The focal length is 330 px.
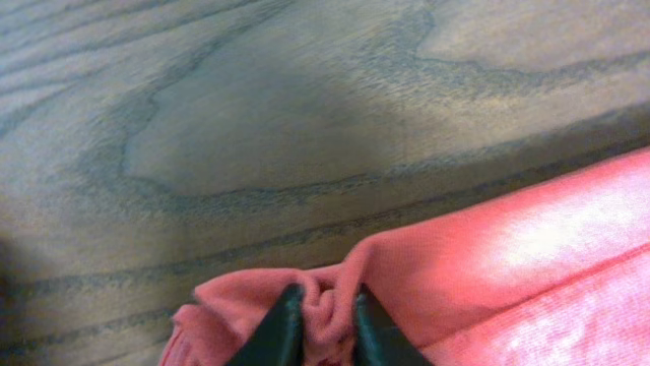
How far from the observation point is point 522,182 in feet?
0.361

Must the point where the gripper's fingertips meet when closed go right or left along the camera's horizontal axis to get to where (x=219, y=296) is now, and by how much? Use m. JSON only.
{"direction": "left", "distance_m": 0.034}

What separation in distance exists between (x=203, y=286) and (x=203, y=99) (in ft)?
0.213

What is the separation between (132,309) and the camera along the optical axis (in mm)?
113

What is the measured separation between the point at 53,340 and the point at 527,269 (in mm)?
161

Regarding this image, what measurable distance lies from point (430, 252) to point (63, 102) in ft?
0.462

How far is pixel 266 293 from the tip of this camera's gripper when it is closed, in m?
0.021

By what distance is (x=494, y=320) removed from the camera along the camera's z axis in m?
0.104

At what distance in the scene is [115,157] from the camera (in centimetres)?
11.8

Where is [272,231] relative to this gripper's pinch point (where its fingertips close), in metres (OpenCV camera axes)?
(-0.018, -0.017, 0.017)

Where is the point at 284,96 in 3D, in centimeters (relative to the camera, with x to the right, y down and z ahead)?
(-1.5, -3.1, 11.6)

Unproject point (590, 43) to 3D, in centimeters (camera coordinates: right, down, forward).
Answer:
(9.1, -4.8, 11.3)

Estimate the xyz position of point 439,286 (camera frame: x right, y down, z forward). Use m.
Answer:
(0.035, 0.033, 0.104)

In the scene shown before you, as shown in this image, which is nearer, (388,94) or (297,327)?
(297,327)

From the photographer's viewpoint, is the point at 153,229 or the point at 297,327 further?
the point at 153,229

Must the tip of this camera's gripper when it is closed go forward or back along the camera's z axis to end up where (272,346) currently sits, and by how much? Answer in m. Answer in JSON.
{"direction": "back", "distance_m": 0.036}

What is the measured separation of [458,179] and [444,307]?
0.042 meters

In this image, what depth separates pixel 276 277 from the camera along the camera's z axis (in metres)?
0.106

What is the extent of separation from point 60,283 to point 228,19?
0.111m

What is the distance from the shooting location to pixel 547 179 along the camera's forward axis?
0.110m

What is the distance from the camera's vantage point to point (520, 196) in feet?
0.343

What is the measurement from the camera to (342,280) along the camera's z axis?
0.099m

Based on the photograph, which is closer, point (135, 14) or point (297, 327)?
point (297, 327)

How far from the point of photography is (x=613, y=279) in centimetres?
10.2

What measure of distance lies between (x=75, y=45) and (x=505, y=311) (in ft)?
0.583
